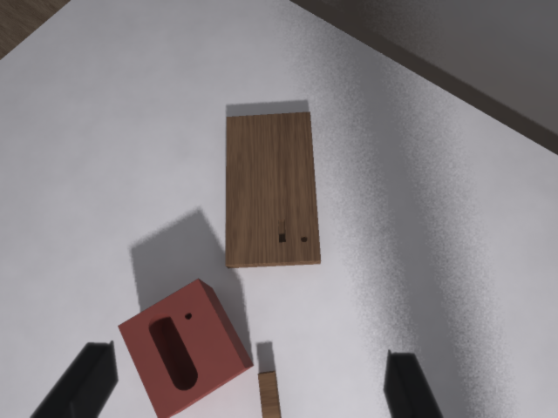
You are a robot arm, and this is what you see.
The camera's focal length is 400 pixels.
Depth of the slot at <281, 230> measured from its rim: 0.3 in
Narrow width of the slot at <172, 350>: 1.0 in
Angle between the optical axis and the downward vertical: 19°
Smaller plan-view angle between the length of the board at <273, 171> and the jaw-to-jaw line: 86°
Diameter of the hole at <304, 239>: 0.3 in
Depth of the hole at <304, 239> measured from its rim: 0.2 in
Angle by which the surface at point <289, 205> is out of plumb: 90°
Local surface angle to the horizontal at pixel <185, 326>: 0°
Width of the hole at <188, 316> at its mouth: 0.3 in
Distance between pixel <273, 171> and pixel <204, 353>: 8.8 in
